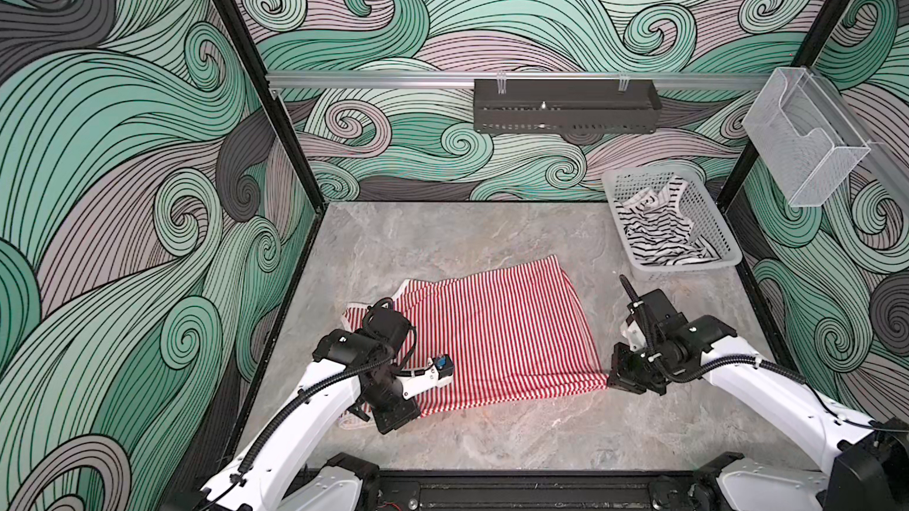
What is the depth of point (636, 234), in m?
1.117
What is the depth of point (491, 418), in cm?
85.0
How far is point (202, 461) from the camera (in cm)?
80.2
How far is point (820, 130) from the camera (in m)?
0.770
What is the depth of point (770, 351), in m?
0.950
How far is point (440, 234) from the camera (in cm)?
116.5
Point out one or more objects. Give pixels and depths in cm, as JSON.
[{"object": "black white striped tank top", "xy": [658, 231], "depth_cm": 113.3}]
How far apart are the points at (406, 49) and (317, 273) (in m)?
0.585
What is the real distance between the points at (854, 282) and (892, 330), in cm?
10.9
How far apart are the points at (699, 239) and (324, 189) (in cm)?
104.6
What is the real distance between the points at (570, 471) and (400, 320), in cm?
43.9
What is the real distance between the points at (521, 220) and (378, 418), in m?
0.668
